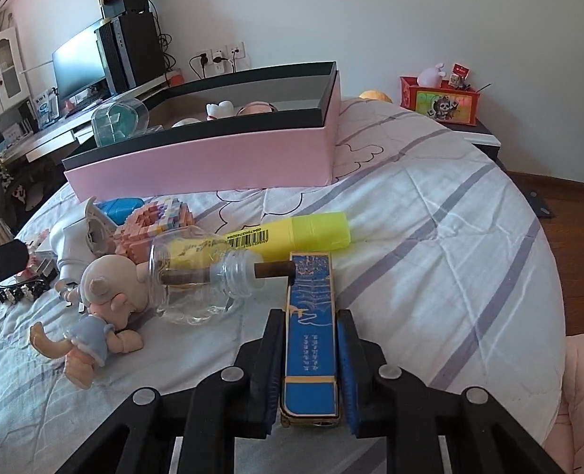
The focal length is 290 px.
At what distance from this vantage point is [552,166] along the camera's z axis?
4.021 feet

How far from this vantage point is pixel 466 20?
0.889 m

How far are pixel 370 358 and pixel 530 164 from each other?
1.893m

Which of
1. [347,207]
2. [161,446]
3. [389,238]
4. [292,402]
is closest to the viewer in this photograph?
[161,446]

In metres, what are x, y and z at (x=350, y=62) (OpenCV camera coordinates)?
(0.260, -0.821, 1.172)

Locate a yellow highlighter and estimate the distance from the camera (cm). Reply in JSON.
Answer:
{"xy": [300, 230], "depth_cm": 15.5}

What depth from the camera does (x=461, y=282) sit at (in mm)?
126

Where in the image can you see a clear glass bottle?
(191, 287)

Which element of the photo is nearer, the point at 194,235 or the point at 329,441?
the point at 329,441

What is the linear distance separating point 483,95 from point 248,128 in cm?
149.7

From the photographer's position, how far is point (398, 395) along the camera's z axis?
2.48 inches

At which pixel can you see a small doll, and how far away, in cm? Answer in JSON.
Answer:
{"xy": [96, 320], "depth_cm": 11.8}

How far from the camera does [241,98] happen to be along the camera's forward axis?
1.305ft

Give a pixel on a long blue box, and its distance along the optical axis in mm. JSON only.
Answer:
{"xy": [311, 349], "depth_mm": 93}

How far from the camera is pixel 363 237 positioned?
0.162 metres

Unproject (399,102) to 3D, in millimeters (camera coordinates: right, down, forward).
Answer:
(515, -665, 1250)

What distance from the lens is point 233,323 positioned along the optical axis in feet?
0.434

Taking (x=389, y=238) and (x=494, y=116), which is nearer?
(x=389, y=238)

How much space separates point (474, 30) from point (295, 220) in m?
1.495

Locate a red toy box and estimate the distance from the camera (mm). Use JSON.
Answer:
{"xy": [439, 105], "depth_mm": 1028}

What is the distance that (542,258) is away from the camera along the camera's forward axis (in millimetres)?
127

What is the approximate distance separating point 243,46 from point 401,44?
74.4cm
